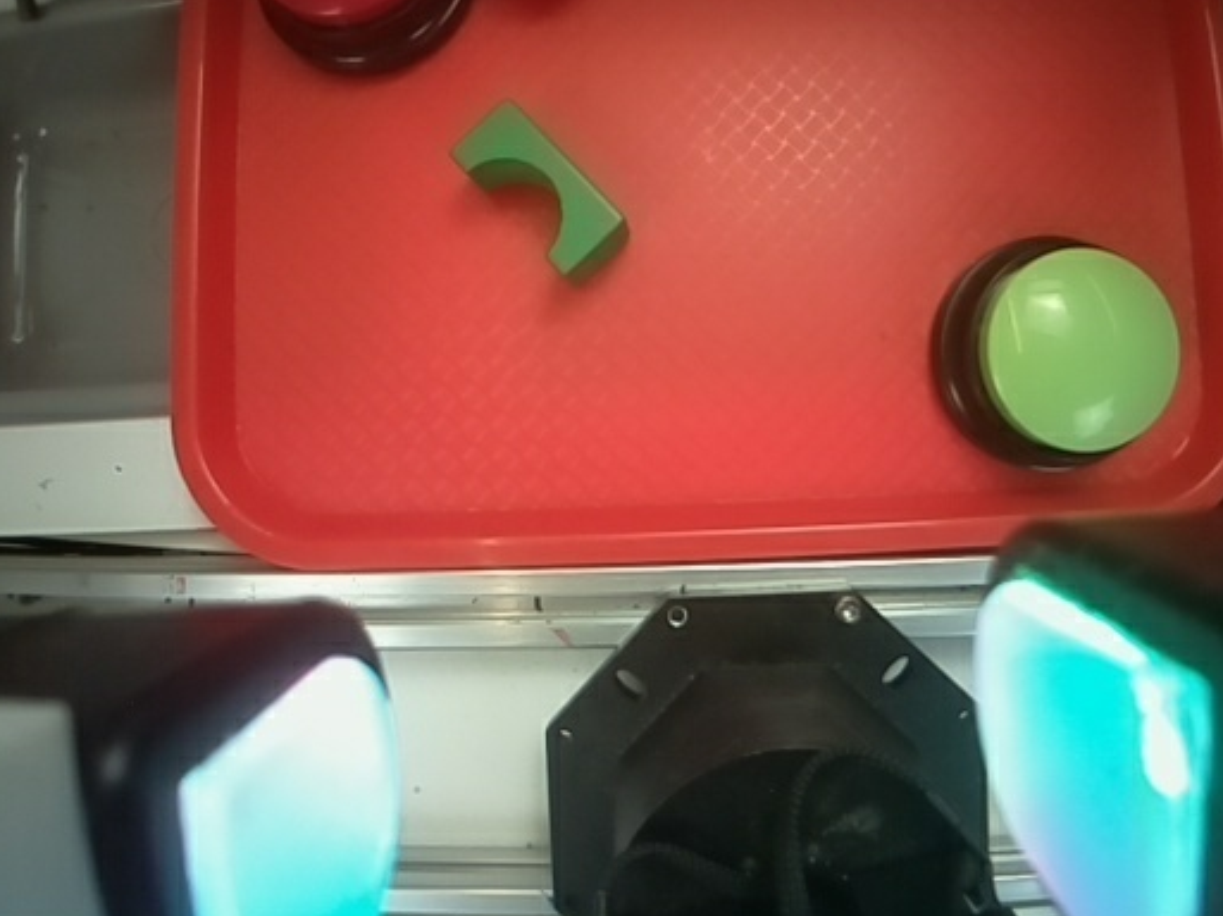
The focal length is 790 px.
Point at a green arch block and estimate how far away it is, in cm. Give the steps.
Location: (549, 177)
Opposite edges: (479, 122), (605, 259)
Size in the image = sqrt((605 - 479)^2 + (259 - 122)^2) = 186 px
Physical size ≈ 6.6 cm
Depth = focal length * physical size / size in the image = 790 * 6.6 / 186 = 28.0 cm
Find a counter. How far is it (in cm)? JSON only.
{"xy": [470, 702], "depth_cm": 28.9}
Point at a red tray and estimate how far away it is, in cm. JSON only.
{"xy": [756, 475], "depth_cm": 29.6}
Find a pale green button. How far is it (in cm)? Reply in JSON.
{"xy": [1071, 351], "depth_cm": 26.2}
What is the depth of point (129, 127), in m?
0.321
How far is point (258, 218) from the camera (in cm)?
30.4
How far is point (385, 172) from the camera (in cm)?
30.4
